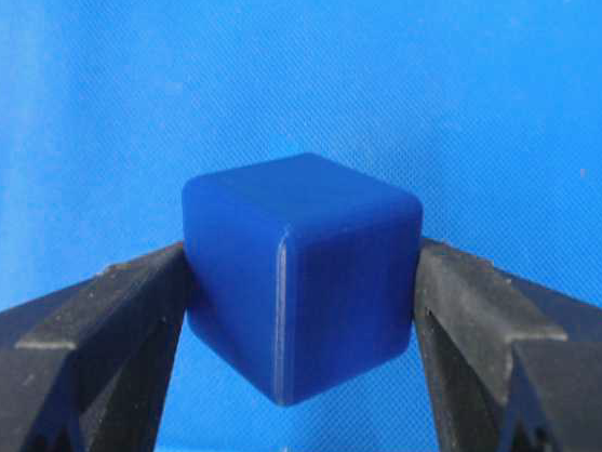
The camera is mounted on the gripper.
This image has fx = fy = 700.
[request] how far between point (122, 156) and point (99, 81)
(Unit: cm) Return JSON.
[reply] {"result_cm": 2.6}
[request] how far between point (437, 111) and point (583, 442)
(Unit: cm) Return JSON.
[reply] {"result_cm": 15.0}
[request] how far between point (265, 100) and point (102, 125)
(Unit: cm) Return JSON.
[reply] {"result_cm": 5.1}
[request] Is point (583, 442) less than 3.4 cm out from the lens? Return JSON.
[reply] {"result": false}
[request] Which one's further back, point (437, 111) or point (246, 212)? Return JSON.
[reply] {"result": "point (437, 111)"}
